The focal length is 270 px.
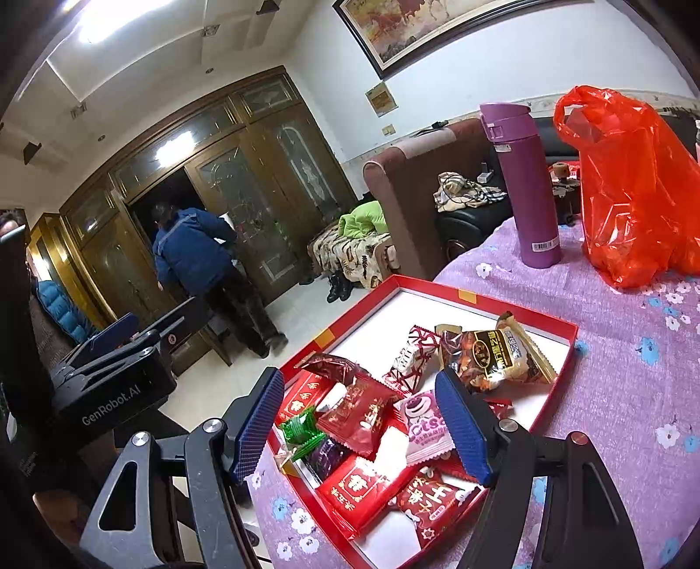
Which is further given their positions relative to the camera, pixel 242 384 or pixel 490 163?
pixel 242 384

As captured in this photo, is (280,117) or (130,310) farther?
(280,117)

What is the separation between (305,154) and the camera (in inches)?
113.04

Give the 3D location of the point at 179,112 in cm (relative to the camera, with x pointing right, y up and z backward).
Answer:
(-202.6, 214.9, -199.1)

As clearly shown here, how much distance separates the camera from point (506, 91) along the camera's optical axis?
1.113 m

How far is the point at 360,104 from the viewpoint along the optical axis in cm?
218.6

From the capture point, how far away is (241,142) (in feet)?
8.089

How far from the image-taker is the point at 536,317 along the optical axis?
21.9 cm

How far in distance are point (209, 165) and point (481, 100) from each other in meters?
2.685

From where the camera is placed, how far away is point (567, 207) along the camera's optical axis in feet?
1.078

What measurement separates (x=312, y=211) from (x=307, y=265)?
0.671 meters

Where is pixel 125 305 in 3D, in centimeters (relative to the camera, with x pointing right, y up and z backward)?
(-257.0, -5.0, -216.2)

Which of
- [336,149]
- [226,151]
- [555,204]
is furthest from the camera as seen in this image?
[336,149]

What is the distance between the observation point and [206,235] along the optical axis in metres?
1.575

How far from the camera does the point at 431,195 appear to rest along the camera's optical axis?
1308mm

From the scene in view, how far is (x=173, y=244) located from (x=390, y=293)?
5.553ft

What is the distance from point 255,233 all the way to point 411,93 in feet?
7.075

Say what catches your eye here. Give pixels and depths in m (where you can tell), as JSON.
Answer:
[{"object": "orange plastic bag", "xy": [635, 184]}, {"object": "brown packet", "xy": [495, 350], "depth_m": 0.197}, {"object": "green candy", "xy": [302, 431], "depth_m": 0.228}, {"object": "purple flask", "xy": [521, 184], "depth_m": 0.257}, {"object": "pink packet", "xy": [427, 427], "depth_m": 0.175}]
